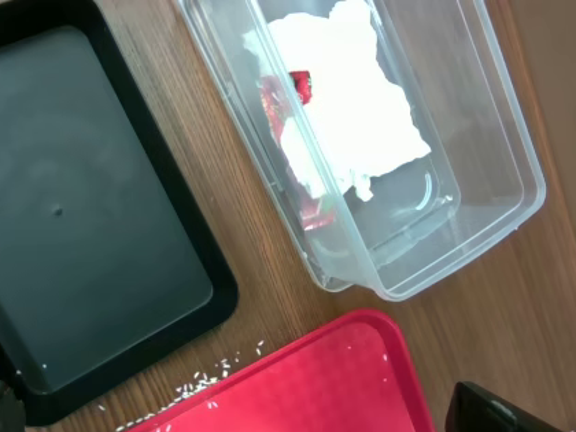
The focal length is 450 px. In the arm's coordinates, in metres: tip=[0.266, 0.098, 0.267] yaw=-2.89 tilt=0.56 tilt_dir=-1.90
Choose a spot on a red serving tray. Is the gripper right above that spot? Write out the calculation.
Red serving tray: pixel (314, 425)
Going straight down, the gripper lands at: (122, 290)
Offset right in the image ≈ 0.177 m
Offset up in the image ≈ -0.131 m
Image right, in the arm's axes = (cos(yaw), sin(yaw)) = (cos(-2.89), sin(-2.89)) = (-0.969, -0.249)
Image up, in the arm's axes = (-sin(yaw), cos(yaw)) = (0.249, -0.969)
Move = offset right × image right + offset up × image up = 0.177 × (-0.969, -0.249) + (-0.131) × (0.249, -0.969) = (-0.204, 0.083) m
Target = tip + move = (0.266, 0.098) + (-0.204, 0.083) = (0.062, 0.181) m
Length of the move = √((-0.204)² + 0.083²) = 0.220 m
Lined up (within 0.02 m)? 0.220 ≥ 0.02, so no
